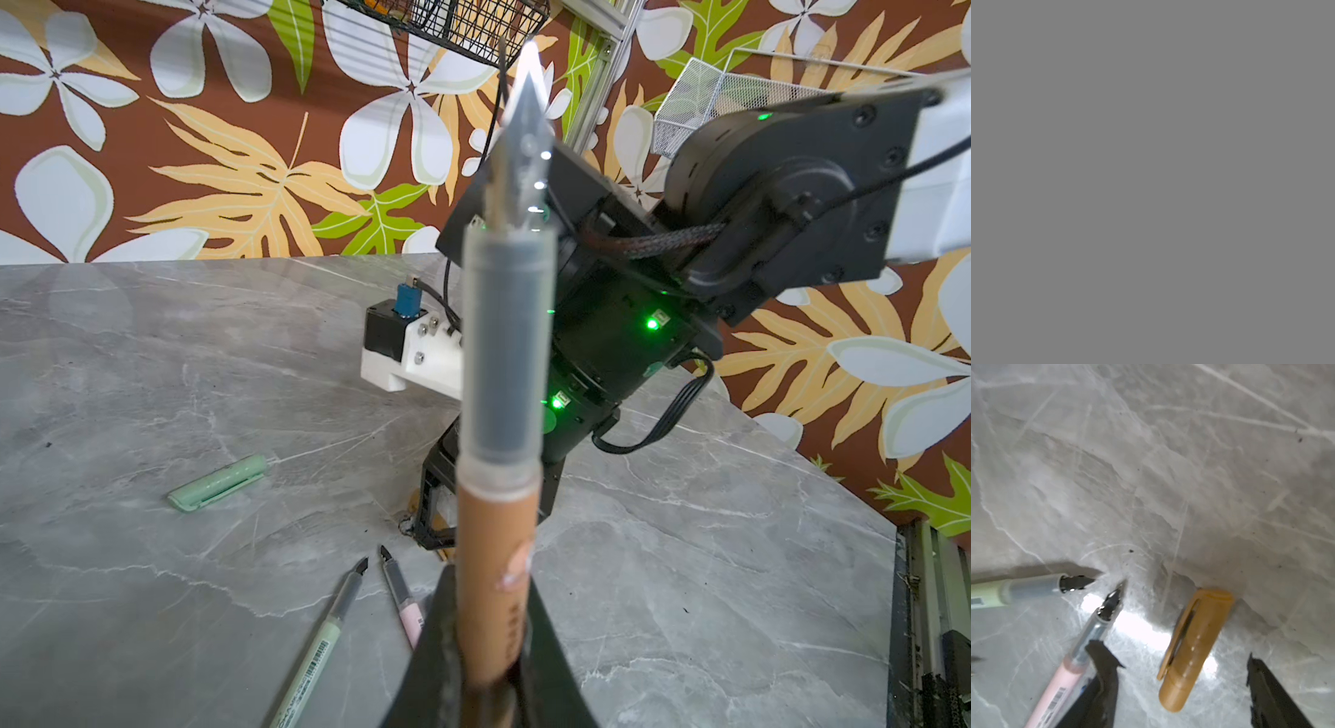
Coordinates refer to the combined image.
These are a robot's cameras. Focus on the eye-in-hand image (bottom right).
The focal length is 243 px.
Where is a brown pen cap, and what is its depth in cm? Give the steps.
Pixel: (1193, 646)
Edge pixels: (1160, 703), (1218, 588)
Apparent size = sqrt((1218 - 1160)^2 + (703 - 588)^2) = 129 px
True size ≈ 5.8 cm
Distance = focal length * true size / apparent size = 243 * 5.8 / 129 = 10.9 cm
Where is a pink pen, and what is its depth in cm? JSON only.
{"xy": [1075, 658], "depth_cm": 11.7}
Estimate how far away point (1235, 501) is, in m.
0.103
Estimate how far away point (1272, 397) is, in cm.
9.5
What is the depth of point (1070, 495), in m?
0.112
